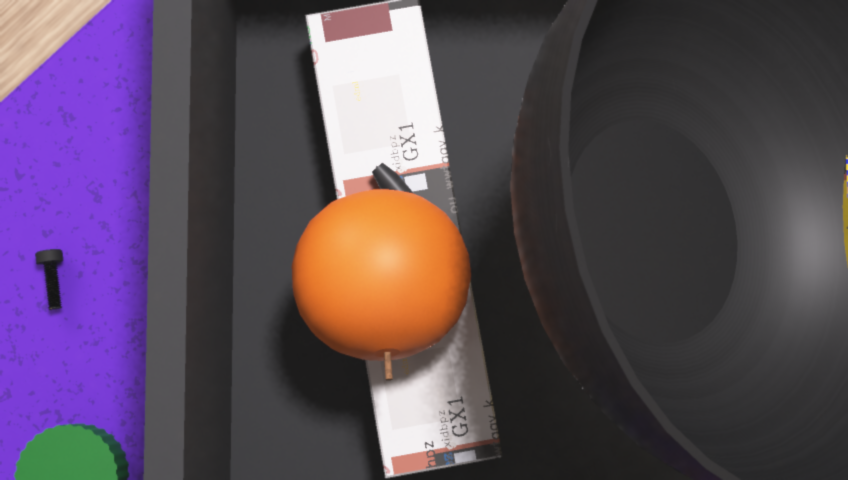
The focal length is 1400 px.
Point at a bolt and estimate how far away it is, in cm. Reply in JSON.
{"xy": [51, 275], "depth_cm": 58.8}
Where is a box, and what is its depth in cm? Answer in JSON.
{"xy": [408, 139], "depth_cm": 56.0}
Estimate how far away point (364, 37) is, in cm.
56.4
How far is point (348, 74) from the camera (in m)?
0.563
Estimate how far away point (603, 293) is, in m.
0.472
